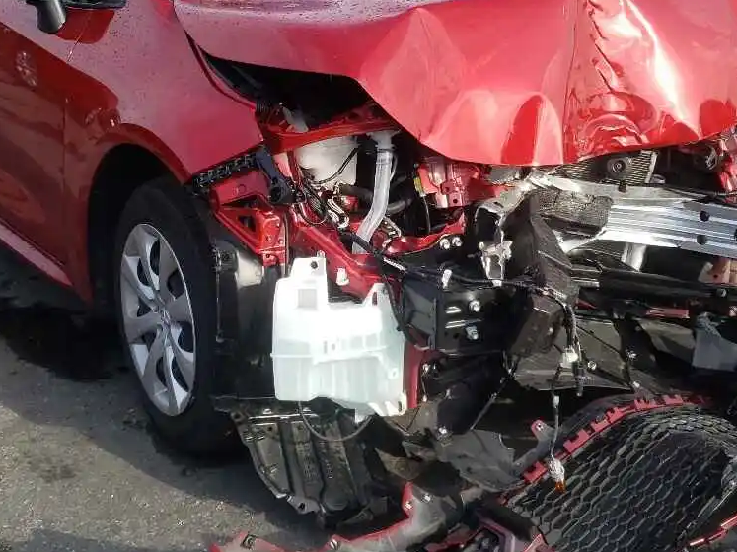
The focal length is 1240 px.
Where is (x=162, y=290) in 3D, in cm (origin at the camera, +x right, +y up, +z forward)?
(-60, -4, 363)

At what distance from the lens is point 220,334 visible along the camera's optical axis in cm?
328

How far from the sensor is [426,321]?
3041 millimetres

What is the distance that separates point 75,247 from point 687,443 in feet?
6.65

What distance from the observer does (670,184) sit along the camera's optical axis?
375 cm

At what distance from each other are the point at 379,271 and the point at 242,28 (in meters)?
0.73

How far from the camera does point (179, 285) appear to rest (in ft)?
11.6

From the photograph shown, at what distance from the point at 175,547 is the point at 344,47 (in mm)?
1387

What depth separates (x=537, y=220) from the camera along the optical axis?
3.23 meters

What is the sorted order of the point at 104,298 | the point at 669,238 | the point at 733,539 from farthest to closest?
the point at 104,298, the point at 669,238, the point at 733,539

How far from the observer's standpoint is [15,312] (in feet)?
15.8

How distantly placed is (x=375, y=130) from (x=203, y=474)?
1190mm

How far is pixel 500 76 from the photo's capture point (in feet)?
9.90

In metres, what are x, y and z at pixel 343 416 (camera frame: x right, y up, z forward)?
(-0.06, -0.36, 3.25)

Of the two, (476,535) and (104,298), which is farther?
(104,298)

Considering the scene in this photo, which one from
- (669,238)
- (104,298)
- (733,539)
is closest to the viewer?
(733,539)

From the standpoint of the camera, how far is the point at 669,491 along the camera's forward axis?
2998 mm

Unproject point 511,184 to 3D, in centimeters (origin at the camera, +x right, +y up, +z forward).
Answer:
(38, 24, 331)

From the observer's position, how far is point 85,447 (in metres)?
3.83

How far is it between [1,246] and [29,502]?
193 cm

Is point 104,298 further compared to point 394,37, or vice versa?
point 104,298

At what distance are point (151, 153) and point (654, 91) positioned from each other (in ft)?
4.57

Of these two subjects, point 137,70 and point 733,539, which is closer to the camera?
point 733,539
